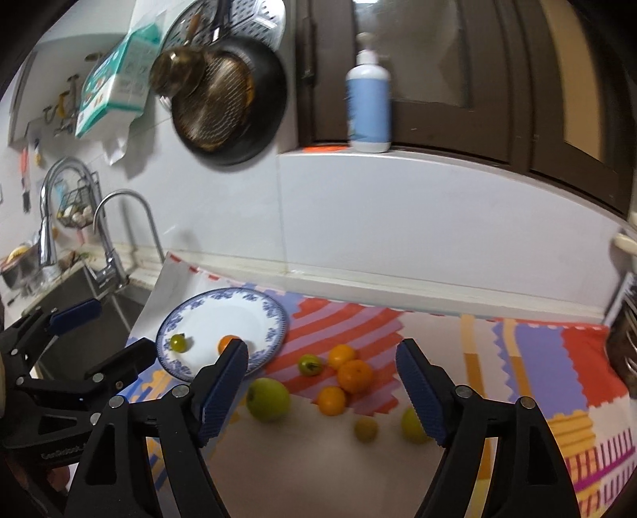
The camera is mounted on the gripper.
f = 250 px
1. In this image, which is closer: point (395,120) or point (131,269)?
Point (395,120)
2. How much distance separates the camera from point (298,138)? [centimeters]
38.0 cm
3. How far from point (315,72) is point (229,462)? [centimeters]
55.8 cm
4. What distance is point (315,72) from the camera at? [centimeters]
30.9 cm
5. Find the distance between point (140,337) and the camera. [centimeters]
35.9 cm
6. Measured from the camera, is point (229,462) farther than point (306,320)?
No
